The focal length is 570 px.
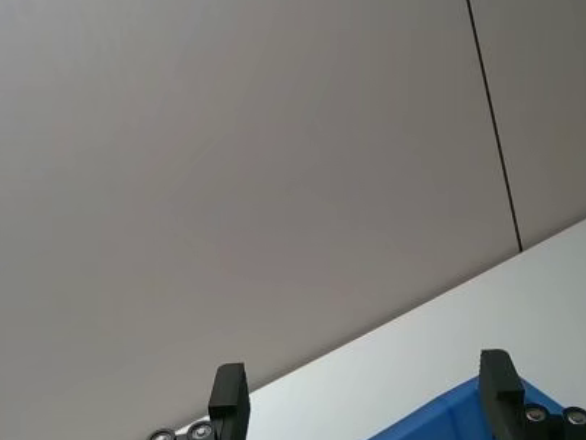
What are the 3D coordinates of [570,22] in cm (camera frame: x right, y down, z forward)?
(32.0, -22.7, 62.1)

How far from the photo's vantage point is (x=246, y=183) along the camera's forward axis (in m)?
0.546

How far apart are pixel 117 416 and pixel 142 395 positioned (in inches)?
1.08

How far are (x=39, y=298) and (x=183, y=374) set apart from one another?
14.9cm

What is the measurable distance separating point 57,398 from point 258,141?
29.1cm

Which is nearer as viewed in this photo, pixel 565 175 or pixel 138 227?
pixel 138 227

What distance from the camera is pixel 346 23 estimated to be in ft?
1.783

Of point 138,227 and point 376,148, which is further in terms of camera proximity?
point 376,148

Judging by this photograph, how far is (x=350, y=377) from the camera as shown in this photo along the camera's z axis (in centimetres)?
55.4

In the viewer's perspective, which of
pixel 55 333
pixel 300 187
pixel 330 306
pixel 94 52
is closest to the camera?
pixel 94 52

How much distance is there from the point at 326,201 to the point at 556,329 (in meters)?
0.249

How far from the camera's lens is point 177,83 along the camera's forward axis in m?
0.507

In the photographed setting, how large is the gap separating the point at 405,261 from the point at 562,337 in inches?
7.06

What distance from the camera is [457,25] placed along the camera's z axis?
0.582 metres

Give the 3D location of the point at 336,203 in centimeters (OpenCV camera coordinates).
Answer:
(4.5, -1.7, 58.1)

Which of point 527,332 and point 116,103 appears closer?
point 116,103

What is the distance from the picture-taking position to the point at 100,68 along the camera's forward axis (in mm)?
485

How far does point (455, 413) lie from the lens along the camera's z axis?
379 mm

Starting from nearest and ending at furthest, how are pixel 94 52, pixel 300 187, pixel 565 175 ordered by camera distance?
pixel 94 52
pixel 300 187
pixel 565 175

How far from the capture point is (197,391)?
0.573 meters

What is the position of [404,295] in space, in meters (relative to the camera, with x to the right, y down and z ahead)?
(0.124, 0.084, 0.633)

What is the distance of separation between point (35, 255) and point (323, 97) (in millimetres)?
293

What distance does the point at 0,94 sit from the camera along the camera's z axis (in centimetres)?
46.6
